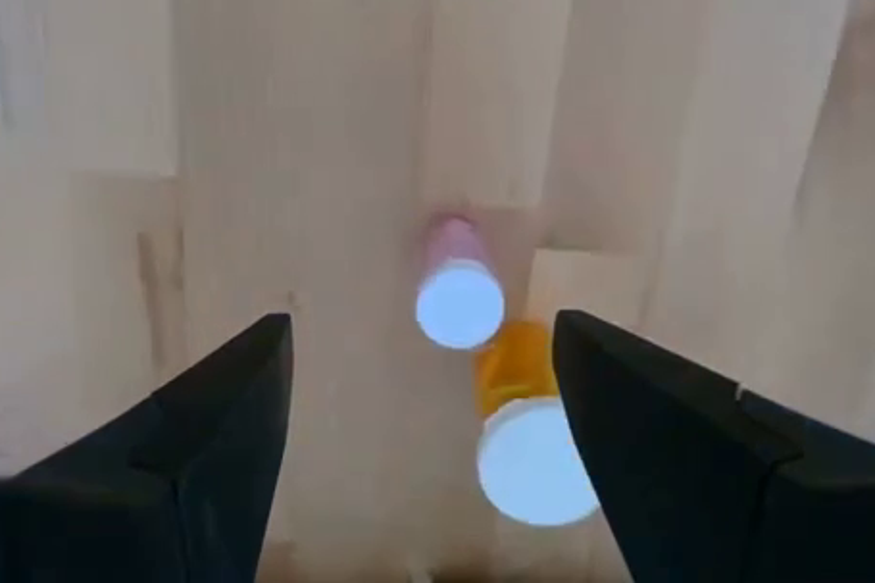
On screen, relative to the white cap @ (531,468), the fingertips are higher.
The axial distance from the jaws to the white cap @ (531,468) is 5.9 centimetres.
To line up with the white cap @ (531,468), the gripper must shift right.
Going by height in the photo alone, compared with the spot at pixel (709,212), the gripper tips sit lower.
